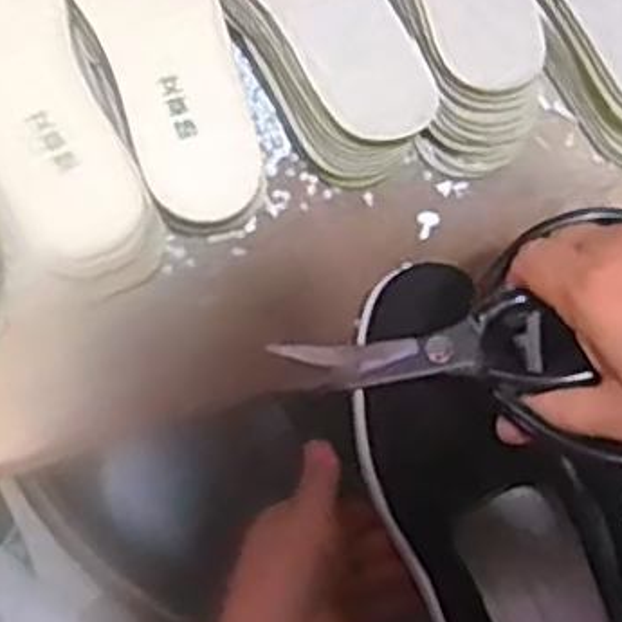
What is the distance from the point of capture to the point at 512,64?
23.42 inches

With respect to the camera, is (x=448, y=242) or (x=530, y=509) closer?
(x=530, y=509)

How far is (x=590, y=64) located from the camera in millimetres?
635

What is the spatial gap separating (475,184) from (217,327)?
7.15 inches

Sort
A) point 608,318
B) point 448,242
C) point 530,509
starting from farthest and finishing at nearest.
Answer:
point 448,242 > point 530,509 > point 608,318

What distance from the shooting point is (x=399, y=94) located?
0.586 metres

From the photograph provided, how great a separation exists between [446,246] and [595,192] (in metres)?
0.109

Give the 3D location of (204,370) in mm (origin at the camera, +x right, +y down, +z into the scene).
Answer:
(-62, 34, 631)

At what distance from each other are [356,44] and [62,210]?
7.39 inches

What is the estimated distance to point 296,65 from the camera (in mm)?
604

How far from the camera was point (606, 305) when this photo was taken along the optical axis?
40.1 cm

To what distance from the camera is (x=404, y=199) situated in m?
0.657

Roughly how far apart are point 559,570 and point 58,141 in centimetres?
35.3

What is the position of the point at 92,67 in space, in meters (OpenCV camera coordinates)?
(-0.124, -0.138, 0.604)

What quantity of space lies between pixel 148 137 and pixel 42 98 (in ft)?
0.214

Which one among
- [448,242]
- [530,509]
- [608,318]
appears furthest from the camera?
[448,242]

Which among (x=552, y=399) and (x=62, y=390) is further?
(x=62, y=390)

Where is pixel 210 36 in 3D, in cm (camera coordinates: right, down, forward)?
(-5.9, -15.9, 61.2)

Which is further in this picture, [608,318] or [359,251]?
[359,251]

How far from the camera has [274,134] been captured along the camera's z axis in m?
0.665

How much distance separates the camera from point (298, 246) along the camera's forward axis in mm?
643

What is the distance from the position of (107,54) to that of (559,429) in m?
0.340

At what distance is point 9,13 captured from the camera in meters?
0.618
